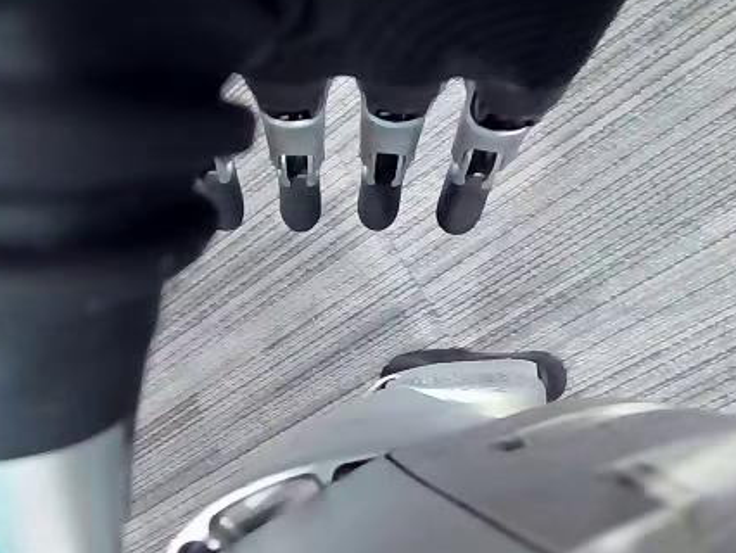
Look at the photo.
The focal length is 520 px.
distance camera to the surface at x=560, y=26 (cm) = 8.7
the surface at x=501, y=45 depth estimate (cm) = 9.0
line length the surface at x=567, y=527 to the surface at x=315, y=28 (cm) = 8.8
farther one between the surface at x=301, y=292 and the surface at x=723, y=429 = surface at x=301, y=292
